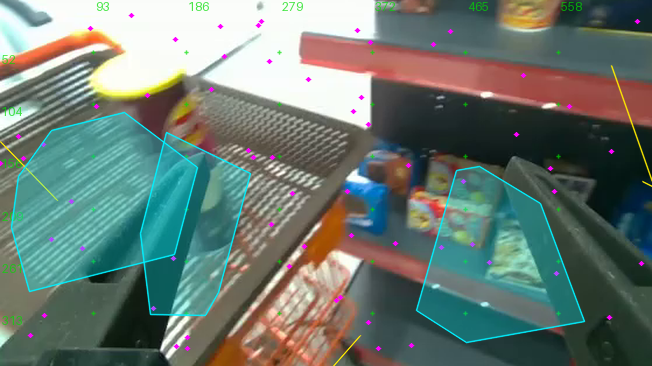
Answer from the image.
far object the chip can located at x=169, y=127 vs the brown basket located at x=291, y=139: the brown basket
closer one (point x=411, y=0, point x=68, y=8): point x=411, y=0
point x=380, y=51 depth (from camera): 49 cm
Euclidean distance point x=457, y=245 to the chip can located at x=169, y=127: 59 cm
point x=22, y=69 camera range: 62 cm
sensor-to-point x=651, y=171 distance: 63 cm
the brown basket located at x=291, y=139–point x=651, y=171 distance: 60 cm
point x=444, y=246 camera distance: 74 cm
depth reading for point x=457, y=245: 74 cm
